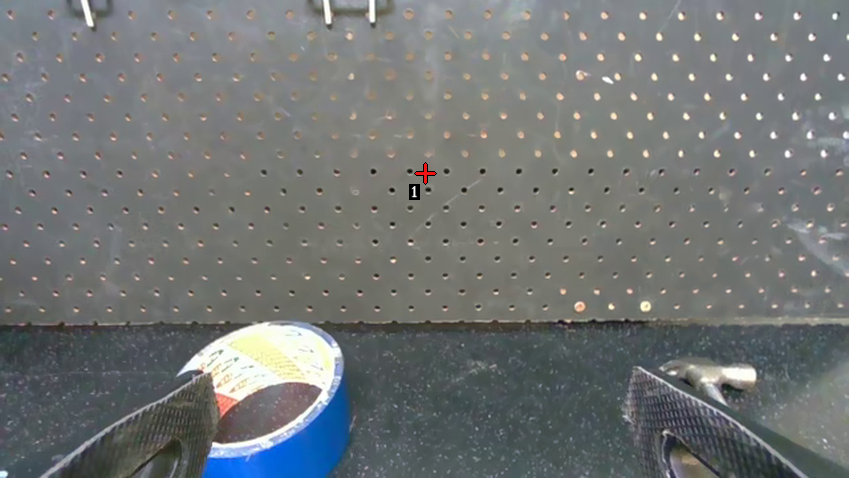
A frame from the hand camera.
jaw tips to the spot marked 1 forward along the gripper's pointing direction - 21.8 centimeters.
